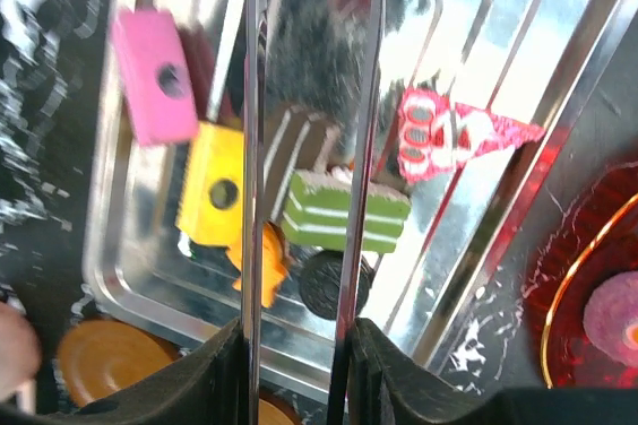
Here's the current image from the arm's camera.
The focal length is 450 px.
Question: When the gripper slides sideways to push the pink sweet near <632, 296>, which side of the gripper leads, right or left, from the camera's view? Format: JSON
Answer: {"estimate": "right"}

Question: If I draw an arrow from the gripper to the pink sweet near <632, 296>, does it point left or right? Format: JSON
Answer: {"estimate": "right"}

